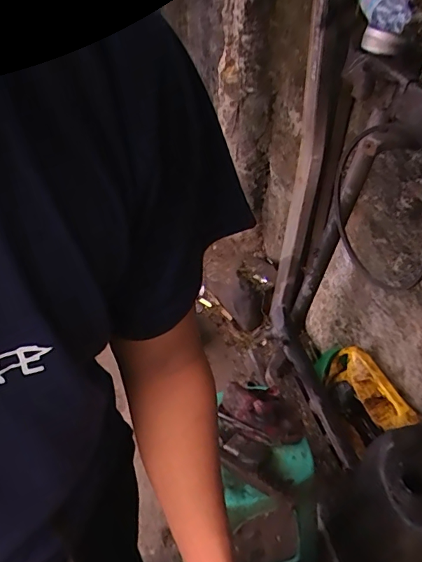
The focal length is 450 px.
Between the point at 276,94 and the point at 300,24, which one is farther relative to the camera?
the point at 276,94

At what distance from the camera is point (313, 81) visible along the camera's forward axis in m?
1.068

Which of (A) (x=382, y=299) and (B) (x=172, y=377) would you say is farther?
(A) (x=382, y=299)

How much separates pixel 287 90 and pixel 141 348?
121.2 cm

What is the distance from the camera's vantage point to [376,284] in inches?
44.08

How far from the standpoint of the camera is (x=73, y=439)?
1.020 feet

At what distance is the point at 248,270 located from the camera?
171.6 centimetres

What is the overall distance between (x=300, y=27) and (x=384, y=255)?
27.11 inches

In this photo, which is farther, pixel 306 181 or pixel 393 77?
pixel 306 181

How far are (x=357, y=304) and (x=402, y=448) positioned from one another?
0.428 metres

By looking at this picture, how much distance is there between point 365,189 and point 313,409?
2.028 feet

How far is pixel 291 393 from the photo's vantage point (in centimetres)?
135.3

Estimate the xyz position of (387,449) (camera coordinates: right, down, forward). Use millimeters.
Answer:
(328, 313, 835)

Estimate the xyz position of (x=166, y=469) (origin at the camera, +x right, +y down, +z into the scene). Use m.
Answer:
(-0.041, 0.174, 0.417)

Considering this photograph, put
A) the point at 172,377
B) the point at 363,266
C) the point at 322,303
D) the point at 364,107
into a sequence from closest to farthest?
the point at 172,377 < the point at 364,107 < the point at 363,266 < the point at 322,303

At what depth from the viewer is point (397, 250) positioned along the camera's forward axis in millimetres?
1019

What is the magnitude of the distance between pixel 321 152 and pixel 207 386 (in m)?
0.900

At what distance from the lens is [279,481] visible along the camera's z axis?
31.83 inches

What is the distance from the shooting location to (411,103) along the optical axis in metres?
0.744

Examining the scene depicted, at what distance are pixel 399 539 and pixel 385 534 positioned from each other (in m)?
0.027

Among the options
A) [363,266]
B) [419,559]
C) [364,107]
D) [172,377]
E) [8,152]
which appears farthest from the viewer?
[363,266]

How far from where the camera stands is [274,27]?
1357 millimetres

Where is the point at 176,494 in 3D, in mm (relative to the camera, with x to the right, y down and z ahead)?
(-31, 197, 418)
